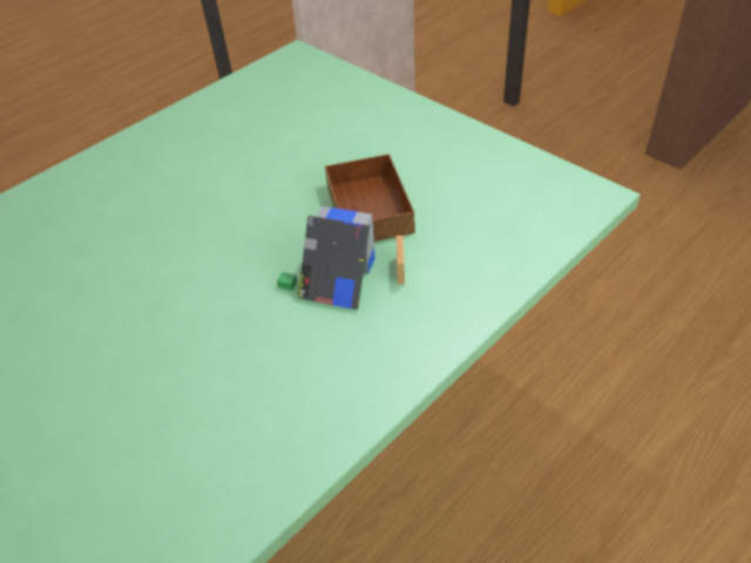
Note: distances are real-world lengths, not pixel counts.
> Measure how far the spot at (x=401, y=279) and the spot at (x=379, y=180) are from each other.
24.7 cm.
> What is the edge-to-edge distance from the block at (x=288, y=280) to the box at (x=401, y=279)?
14.9 cm.
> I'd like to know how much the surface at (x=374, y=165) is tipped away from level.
90 deg.
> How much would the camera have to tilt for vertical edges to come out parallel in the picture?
46 deg.
